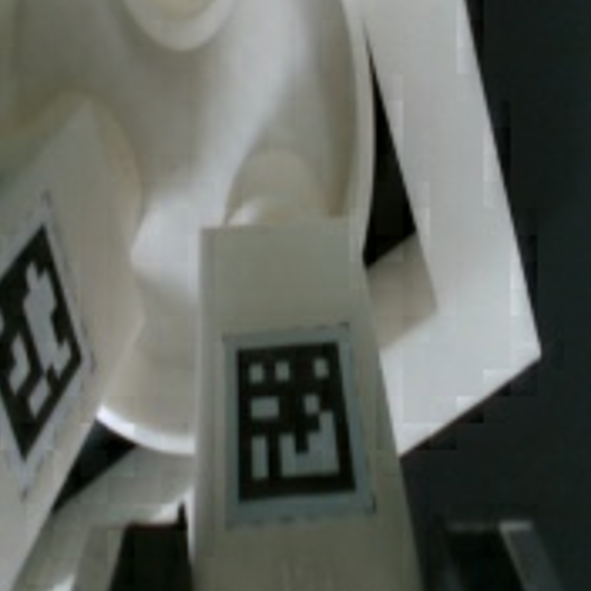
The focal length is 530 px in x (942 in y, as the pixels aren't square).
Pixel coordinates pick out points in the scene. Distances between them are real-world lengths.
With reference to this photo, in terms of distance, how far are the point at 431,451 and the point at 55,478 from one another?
0.13 m

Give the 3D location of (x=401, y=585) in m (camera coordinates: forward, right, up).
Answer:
(0.081, 0.016, -0.025)

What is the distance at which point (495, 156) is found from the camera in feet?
0.43

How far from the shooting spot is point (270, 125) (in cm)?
15.3

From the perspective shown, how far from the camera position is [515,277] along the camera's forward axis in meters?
0.14

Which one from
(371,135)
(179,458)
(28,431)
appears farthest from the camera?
(179,458)

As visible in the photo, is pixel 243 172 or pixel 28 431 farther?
pixel 243 172

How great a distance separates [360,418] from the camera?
9.4cm

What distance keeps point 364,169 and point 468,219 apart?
27 mm

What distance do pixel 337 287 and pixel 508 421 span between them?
106 millimetres

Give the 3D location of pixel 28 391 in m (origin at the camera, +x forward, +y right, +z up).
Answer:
(0.113, -0.057, -0.012)

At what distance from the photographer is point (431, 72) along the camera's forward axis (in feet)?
0.41

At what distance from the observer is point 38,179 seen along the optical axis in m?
0.12

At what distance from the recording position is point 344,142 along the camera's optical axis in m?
0.15

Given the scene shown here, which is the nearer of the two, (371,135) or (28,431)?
(28,431)

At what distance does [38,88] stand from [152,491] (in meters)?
0.08

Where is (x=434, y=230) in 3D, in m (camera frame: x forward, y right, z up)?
(0.137, 0.035, 0.009)

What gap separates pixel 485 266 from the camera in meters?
0.14

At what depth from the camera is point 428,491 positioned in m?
0.20

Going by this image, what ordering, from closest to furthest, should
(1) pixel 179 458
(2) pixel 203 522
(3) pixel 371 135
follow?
(2) pixel 203 522
(3) pixel 371 135
(1) pixel 179 458

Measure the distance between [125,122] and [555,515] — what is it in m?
0.17

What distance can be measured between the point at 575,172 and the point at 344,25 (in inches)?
2.99
